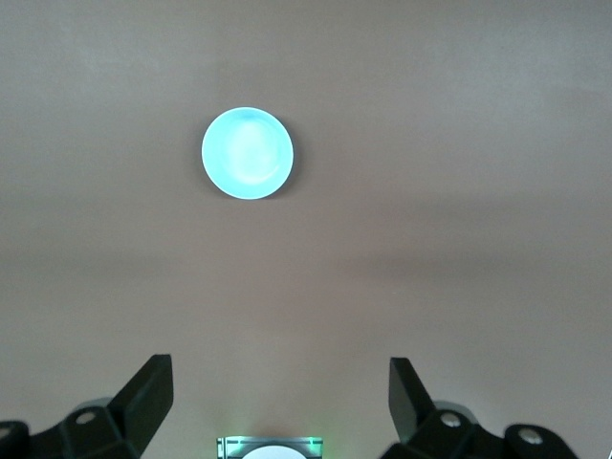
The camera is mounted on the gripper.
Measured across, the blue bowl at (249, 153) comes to 12.2 centimeters.
